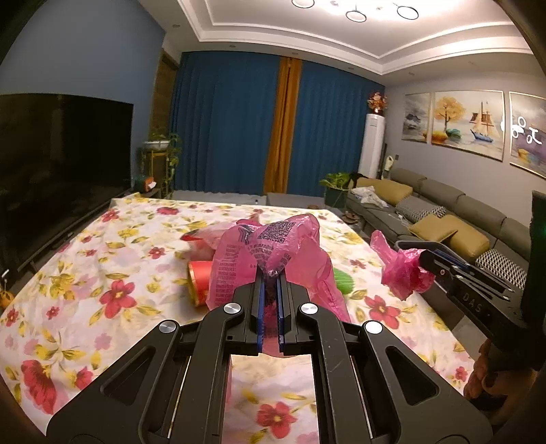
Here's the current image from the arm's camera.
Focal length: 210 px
Operator: Where in the image do you see a floral tablecloth, and how far from the camera (in meters)? Write missing for anything that's not in the picture.
Robot: 102,260, 0.3 meters
Operator: What's the depth to the crumpled pink bag near 399,273? Write missing for anything that's not in the picture.
Robot: 0.2 meters.
Operator: Please report the distance between the lens and the spot at 231,152.
Robot: 3.1 meters.
